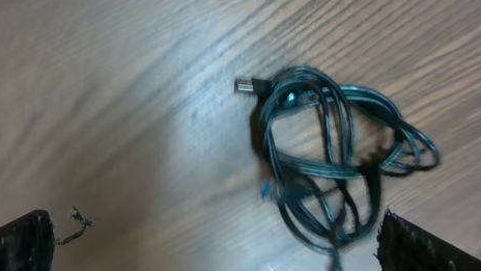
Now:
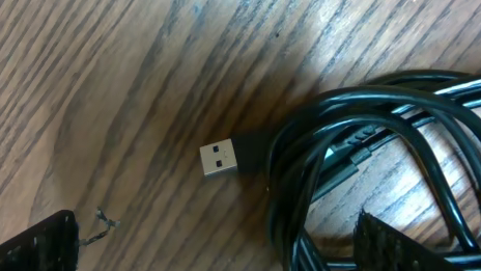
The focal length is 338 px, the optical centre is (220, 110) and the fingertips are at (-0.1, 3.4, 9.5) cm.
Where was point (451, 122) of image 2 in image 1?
[339, 103]
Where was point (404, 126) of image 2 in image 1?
[323, 96]
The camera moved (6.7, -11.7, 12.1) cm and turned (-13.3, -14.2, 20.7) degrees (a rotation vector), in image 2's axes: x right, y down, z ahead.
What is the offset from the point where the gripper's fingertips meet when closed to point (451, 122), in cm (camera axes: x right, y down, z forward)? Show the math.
In image 1: (339, 103)
Lens distortion: small
Corrected for the turn = (339, 103) rotated by (13.3, 14.2, -20.7) degrees = (424, -50)
Shift in y = -50 − 122 = -172 px
Pixels from centre = -50 − 110 = -160 px
Depth = (focal length × move down − pixels from centre × move ahead) / shift = (338 × (-11.7) − (-160) × 12.1) / (-172) = (-3954.6 − (-1936)) / (-172) = -2018.6 / (-172) = 11.7 cm
Right of the camera = (x − centre x) × depth / focal length = (451 − 220) × 11.7 / 338 = 8.0 cm
Down from the camera = (y − centre y) × depth / focal length = (122 − 110) × 11.7 / 338 = 0.4 cm
From the fingertips = (right, down, depth) − fingertips = (8.0, 0.4, 11.7) − (-0.1, 3.4, 9.5) = (8.1, -3.0, 2.2) cm
Between the fingers? no
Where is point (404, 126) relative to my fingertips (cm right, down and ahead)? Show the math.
In image 1: (323, 96)
Lens distortion: small
Corrected for the turn = (323, 96) rotated by (13.3, 14.2, -20.7) degrees = (402, -49)
Shift in y = -49 − 126 = -175 px
Pixels from centre = -49 − 110 = -159 px
Depth = (focal length × move down − pixels from centre × move ahead) / shift = (338 × (-11.7) − (-159) × 12.1) / (-175) = (-3954.6 − (-1923.9)) / (-175) = -2030.7 / (-175) = 11.6 cm
Right of the camera = (x − centre x) × depth / focal length = (404 − 220) × 11.6 / 338 = 6.3 cm
Down from the camera = (y − centre y) × depth / focal length = (126 − 110) × 11.6 / 338 = 0.5 cm
From the fingertips = (right, down, depth) − fingertips = (6.3, 0.5, 11.6) − (-0.1, 3.4, 9.5) = (6.4, -2.9, 2.1) cm
Between the fingers? no
